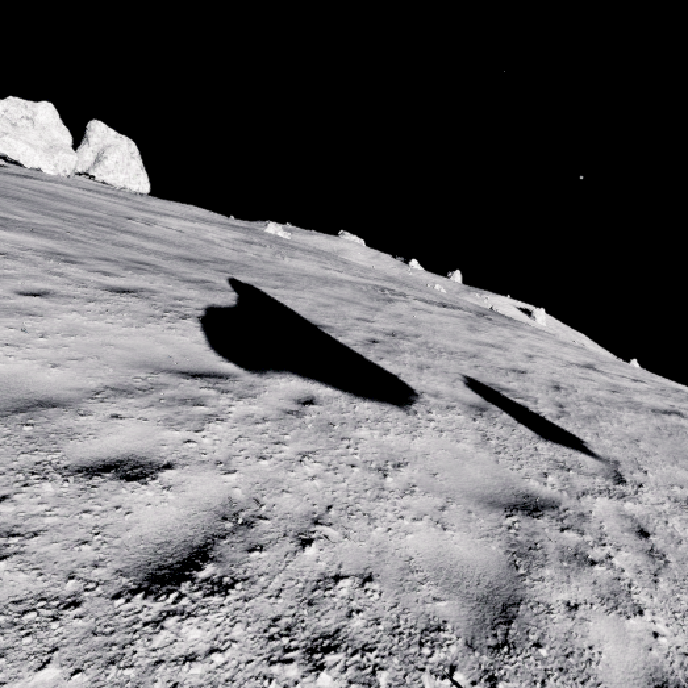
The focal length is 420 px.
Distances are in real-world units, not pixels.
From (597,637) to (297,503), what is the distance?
2.44 metres

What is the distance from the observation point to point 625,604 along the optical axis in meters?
3.29

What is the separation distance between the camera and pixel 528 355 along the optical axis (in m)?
12.4

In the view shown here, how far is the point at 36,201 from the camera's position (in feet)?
43.1

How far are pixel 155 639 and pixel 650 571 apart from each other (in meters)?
4.31

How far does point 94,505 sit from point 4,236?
7.88 m

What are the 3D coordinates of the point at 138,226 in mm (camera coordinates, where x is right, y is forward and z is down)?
(-6728, 14484, -3829)

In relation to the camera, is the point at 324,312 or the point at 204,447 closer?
the point at 204,447

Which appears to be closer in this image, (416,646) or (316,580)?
(416,646)

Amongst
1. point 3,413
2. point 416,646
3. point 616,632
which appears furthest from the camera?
point 3,413

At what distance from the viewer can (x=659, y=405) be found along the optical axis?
1109 cm

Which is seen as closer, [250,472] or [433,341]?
[250,472]

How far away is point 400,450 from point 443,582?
1808 millimetres

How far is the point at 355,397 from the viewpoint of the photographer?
229 inches

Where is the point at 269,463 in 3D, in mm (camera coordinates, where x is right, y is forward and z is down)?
(-672, 3831, 1098)

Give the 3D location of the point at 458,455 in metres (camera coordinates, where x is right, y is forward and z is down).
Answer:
(1.41, 5.01, 1.37)

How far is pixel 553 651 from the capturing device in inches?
105

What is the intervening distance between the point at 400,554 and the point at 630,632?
1853 millimetres

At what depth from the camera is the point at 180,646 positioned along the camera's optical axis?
214 cm

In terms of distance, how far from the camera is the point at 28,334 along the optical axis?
193 inches

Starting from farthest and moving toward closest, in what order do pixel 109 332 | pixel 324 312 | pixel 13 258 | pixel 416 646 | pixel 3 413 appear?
pixel 324 312
pixel 13 258
pixel 109 332
pixel 3 413
pixel 416 646

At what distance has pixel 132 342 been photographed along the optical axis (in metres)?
5.47

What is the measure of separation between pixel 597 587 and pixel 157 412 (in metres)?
4.27
